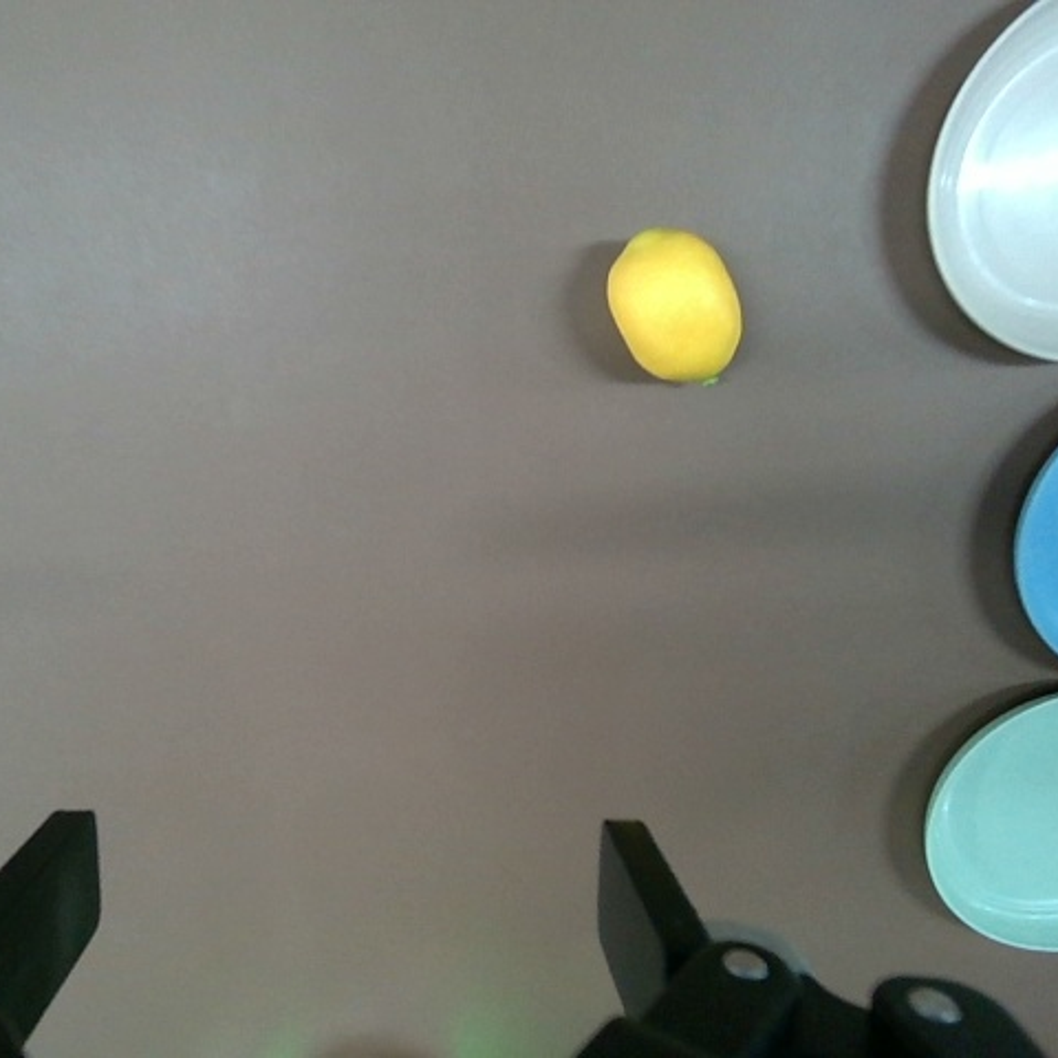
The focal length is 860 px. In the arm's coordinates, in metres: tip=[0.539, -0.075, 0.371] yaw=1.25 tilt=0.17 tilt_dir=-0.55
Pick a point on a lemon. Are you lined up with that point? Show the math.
Lemon: pixel (673, 298)
Where the gripper would land: (409, 486)
Error right in the image ≈ 0.139 m
Error up in the image ≈ 0.108 m
Image right, in the arm's axes = (cos(yaw), sin(yaw)) = (cos(1.25), sin(1.25)) = (0.315, 0.949)
Image up, in the arm's axes = (-sin(yaw), cos(yaw)) = (-0.949, 0.315)
Move = error right × image right + error up × image up = 0.139 × (0.315, 0.949) + 0.108 × (-0.949, 0.315) = (-0.059, 0.166) m
Goal = tip + move = (0.539, -0.075) + (-0.059, 0.166) = (0.480, 0.091) m
Length of the move = √((-0.059)² + 0.166²) = 0.176 m
Lined up (within 0.02 m)? 0.176 ≥ 0.02, so no
